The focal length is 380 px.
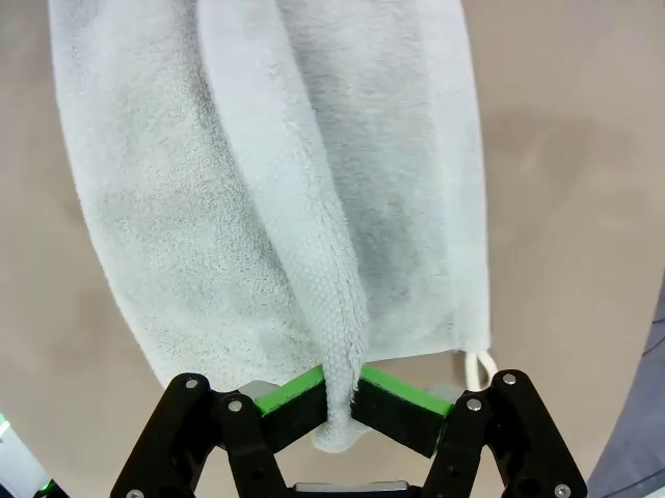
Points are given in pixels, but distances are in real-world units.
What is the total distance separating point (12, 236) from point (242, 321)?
16.5 centimetres

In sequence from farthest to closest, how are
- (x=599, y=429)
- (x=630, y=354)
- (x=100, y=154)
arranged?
(x=599, y=429)
(x=630, y=354)
(x=100, y=154)

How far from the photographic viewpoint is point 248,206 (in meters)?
0.16

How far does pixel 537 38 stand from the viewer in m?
0.12

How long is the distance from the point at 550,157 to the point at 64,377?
33.1cm

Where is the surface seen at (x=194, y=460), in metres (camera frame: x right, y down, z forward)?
(-0.040, 0.060, 0.093)

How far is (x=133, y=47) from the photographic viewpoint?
5.29 inches

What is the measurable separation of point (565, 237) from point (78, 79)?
247mm

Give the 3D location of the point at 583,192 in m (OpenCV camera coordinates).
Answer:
(0.115, -0.028, 0.146)

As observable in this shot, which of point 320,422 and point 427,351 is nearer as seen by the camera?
point 320,422

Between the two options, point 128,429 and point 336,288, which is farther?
point 128,429

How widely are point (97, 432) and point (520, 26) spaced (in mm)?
380

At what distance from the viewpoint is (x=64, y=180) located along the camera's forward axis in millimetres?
161

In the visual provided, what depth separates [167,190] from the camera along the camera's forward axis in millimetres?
159

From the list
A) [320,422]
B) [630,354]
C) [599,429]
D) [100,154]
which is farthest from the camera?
[599,429]

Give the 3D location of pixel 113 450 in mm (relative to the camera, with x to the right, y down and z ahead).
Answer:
(-185, 166, 248)

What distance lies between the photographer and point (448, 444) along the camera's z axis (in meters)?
0.09

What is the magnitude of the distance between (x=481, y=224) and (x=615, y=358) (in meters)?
0.14

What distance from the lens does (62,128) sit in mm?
150

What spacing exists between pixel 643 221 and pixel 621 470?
2.38 meters

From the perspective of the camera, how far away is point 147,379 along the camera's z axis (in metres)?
0.21

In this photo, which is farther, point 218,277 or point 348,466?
point 348,466

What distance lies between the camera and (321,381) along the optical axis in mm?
122
